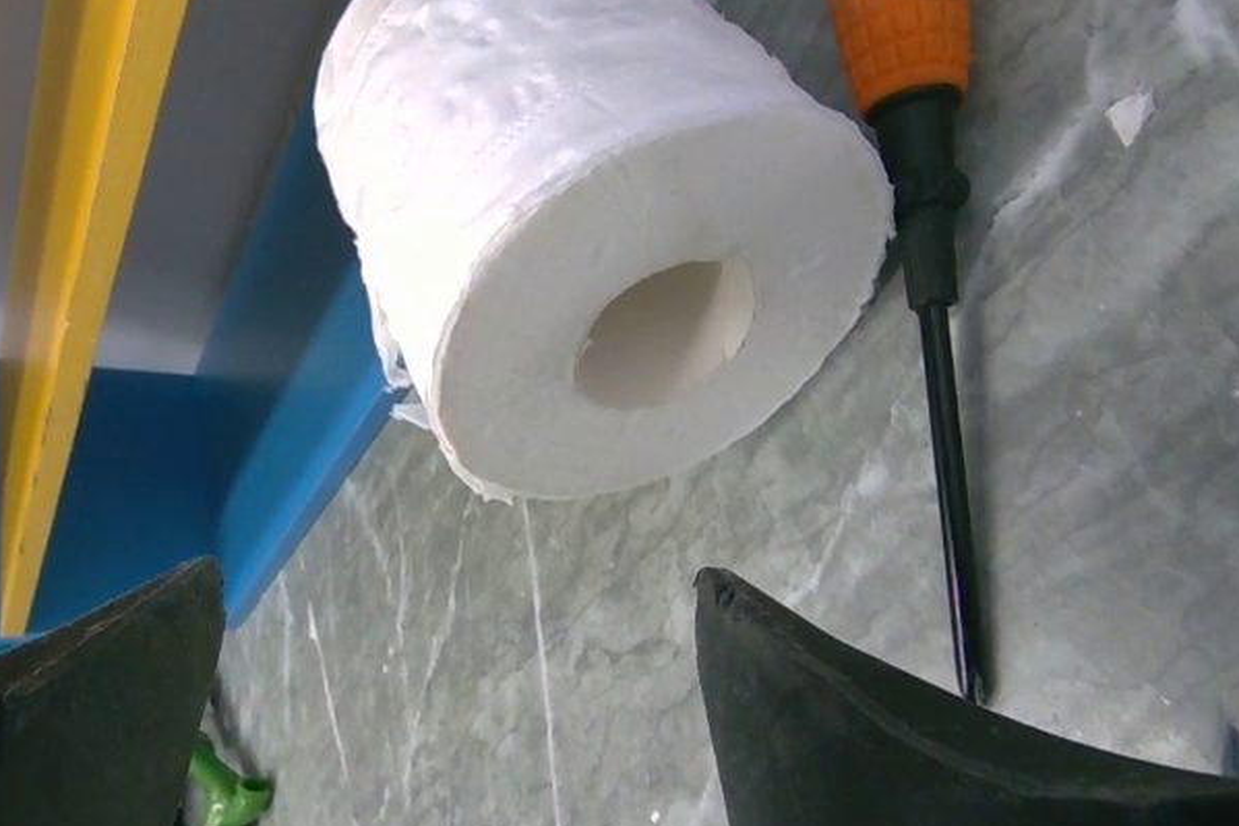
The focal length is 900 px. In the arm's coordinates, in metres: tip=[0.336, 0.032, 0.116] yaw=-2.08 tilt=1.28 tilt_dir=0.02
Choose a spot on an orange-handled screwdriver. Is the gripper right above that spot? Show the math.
Orange-handled screwdriver: at (929, 226)
Where the gripper would land: (867, 578)
Offset right in the picture ≈ 0.028 m
Offset up in the picture ≈ 0.071 m
Picture right, in the arm's axes = (cos(yaw), sin(yaw)) = (cos(-2.08), sin(-2.08)) = (-0.487, -0.873)
Picture up, in the arm's axes = (-sin(yaw), cos(yaw)) = (0.873, -0.487)
Move = offset right × picture right + offset up × picture up = 0.028 × (-0.487, -0.873) + 0.071 × (0.873, -0.487) = (0.048, -0.059) m
Goal = tip + move = (0.336, 0.032) + (0.048, -0.059) = (0.384, -0.027) m
Distance to move = √(0.048² + (-0.059)²) = 0.076 m
Lined up (within 0.02 m)? 0.076 ≥ 0.02, so no
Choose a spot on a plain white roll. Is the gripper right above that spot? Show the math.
Plain white roll: at (609, 247)
Where the gripper would land: (867, 578)
Offset right in the picture ≈ 0.008 m, ignoring height (the point only appears left of the landing spot because of the viewpoint)
Offset up in the picture ≈ 0.060 m
Picture right, in the arm's axes = (cos(yaw), sin(yaw)) = (cos(-2.08), sin(-2.08)) = (-0.487, -0.873)
Picture up, in the arm's axes = (-sin(yaw), cos(yaw)) = (0.873, -0.487)
Move = offset right × picture right + offset up × picture up = 0.008 × (-0.487, -0.873) + 0.060 × (0.873, -0.487) = (0.048, -0.036) m
Goal = tip + move = (0.336, 0.032) + (0.048, -0.036) = (0.384, -0.004) m
Distance to move = √(0.048² + (-0.036)²) = 0.060 m
Lined up (within 0.02 m)? 0.060 ≥ 0.02, so no
